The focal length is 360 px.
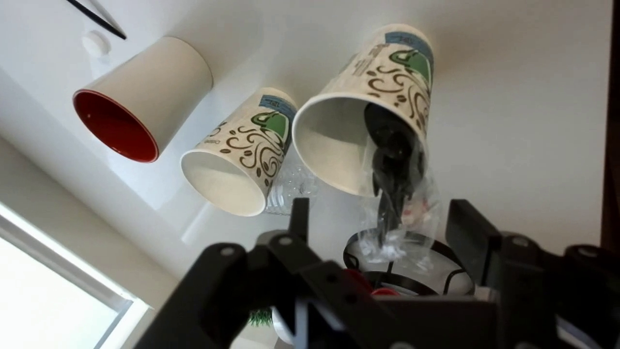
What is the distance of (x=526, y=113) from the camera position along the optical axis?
0.28m

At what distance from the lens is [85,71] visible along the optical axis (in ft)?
1.56

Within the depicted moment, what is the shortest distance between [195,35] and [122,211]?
61.5cm

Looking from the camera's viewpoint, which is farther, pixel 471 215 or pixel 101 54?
pixel 101 54

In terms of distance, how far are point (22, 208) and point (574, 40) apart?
3.275ft

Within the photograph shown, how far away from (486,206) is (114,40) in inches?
17.72

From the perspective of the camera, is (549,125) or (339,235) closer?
(549,125)

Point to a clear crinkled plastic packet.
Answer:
(390, 249)

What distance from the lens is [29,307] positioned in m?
0.84

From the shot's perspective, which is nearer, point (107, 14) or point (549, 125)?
point (549, 125)

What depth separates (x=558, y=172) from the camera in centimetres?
30.9

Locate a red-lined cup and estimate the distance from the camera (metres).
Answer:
(146, 97), 0.313 metres

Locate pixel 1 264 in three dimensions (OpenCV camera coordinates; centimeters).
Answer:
(-70.8, 20.3, 81.2)

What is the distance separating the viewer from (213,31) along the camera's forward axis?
1.122 feet

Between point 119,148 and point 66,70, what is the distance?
0.23 metres

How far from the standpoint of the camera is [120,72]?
31.7 cm

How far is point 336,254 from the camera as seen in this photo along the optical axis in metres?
0.57

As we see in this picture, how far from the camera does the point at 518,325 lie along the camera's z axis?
0.245 ft

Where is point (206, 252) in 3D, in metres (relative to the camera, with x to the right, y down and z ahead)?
(-0.033, 0.025, 0.113)
